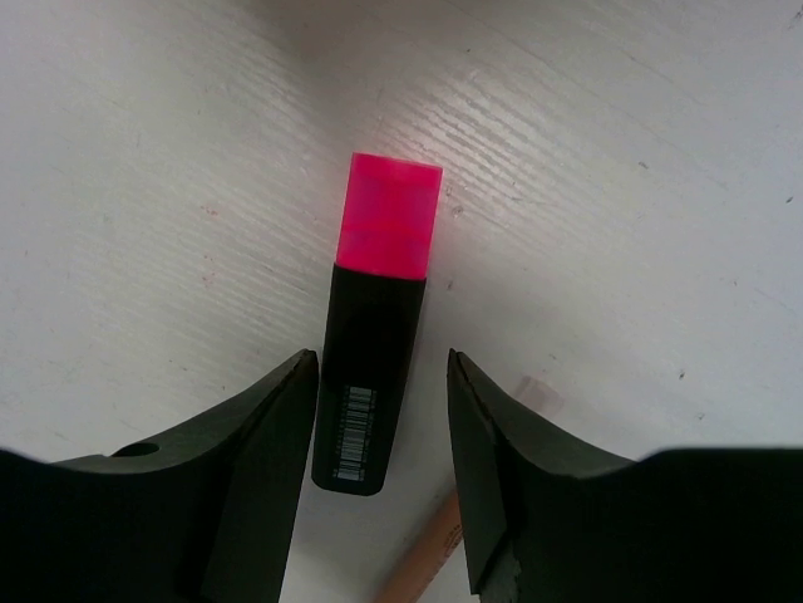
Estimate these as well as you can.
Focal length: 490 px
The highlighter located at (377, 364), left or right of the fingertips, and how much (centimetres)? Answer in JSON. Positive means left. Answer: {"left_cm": 0.1}
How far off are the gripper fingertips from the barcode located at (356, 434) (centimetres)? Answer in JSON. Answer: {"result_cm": 2.3}
